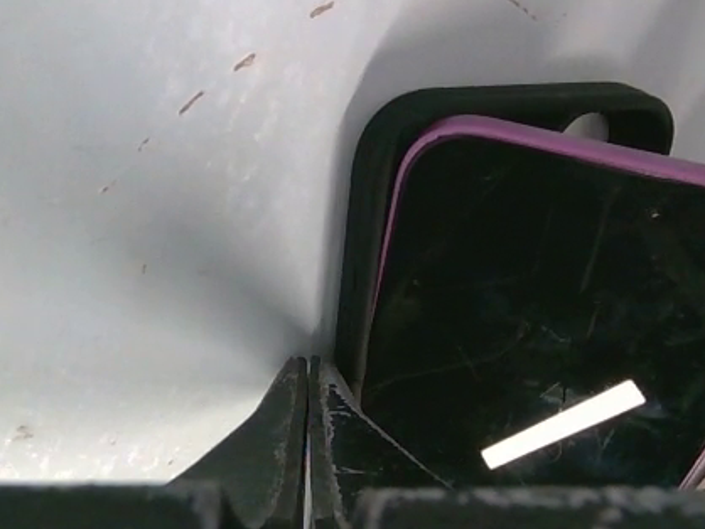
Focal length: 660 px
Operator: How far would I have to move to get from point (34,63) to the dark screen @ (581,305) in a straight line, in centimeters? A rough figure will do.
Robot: 12 cm
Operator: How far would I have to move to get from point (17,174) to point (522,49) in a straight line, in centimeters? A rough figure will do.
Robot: 10 cm
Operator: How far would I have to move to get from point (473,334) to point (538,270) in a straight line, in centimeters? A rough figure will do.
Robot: 2 cm
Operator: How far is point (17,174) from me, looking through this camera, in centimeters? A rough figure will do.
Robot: 10 cm
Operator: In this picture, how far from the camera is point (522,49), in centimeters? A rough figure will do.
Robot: 13 cm
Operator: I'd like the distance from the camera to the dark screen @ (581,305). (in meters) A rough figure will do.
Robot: 0.15 m
